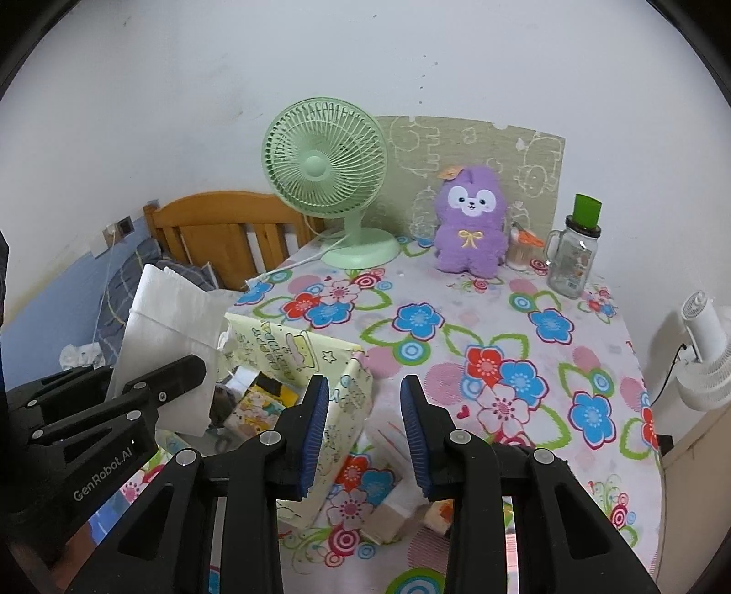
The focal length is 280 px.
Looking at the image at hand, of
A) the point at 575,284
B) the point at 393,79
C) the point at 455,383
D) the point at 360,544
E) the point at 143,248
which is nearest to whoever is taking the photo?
the point at 360,544

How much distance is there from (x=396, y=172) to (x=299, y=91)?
0.322 metres

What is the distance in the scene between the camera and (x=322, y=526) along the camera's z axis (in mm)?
198

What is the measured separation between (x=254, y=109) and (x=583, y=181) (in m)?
0.812

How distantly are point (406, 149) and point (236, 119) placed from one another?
0.500 meters

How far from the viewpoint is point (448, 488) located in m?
0.065

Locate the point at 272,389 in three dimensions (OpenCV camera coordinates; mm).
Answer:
(-97, 80, 279)

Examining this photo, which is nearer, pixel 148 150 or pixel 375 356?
pixel 375 356

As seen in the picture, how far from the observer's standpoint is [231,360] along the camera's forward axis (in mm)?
332

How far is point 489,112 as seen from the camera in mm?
409

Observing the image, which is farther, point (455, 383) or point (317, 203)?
point (317, 203)

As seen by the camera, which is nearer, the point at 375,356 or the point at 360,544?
the point at 360,544

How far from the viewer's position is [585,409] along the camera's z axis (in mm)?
253

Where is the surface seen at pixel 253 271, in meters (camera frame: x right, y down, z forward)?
(-0.385, -0.146, 0.925)

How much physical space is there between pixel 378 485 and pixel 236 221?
83.6 cm

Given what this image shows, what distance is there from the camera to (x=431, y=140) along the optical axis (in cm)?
49.6

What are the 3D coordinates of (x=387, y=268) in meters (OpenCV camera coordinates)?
(0.047, -0.085, 0.538)

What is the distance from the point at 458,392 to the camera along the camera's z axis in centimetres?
30.7

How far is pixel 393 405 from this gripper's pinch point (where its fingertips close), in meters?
0.188

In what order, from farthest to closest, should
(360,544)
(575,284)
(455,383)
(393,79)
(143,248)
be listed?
1. (143,248)
2. (393,79)
3. (575,284)
4. (455,383)
5. (360,544)

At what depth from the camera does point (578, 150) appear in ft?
1.204

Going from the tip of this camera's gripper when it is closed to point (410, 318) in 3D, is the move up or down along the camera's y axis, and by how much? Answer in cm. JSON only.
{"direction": "up", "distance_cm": 2.8}

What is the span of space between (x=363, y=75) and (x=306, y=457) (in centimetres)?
66.5

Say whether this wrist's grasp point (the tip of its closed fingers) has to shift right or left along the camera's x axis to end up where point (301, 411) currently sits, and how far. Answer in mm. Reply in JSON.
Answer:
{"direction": "left", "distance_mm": 23}

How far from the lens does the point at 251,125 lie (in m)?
0.603

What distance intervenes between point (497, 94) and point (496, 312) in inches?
16.89

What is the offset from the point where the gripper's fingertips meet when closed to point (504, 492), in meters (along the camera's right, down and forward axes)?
(0.041, 0.017, -0.065)
